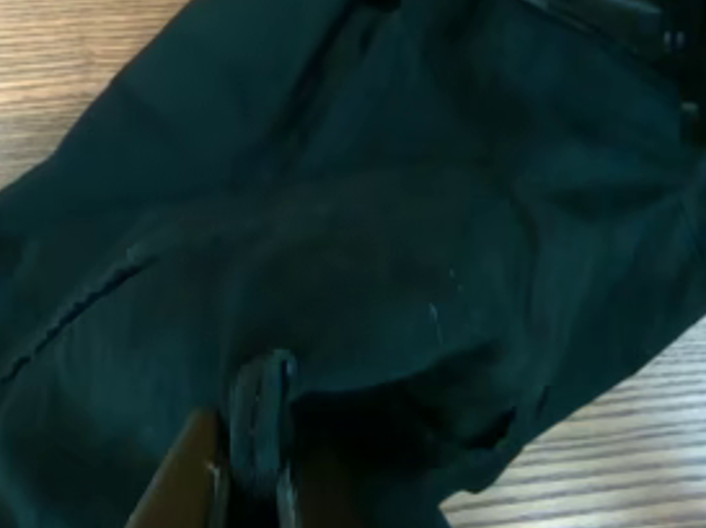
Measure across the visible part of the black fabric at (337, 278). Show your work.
Real span ≈ 23.4 cm
Endpoints: (132, 61), (509, 460)
Span in pixels = √((509 − 132)² + (460 − 61)²) = 549 px
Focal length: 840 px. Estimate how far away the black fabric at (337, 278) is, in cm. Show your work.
Distance from the camera = focal length × real span ÷ span in pixels = 840 × 23.4 ÷ 549 = 35.8 cm
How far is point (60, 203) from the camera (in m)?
0.331
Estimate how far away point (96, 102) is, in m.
0.335
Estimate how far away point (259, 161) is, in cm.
34.9
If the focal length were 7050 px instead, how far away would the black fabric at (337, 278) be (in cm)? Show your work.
Distance from the camera = focal length × real span ÷ span in pixels = 7050 × 23.4 ÷ 549 = 300.5 cm
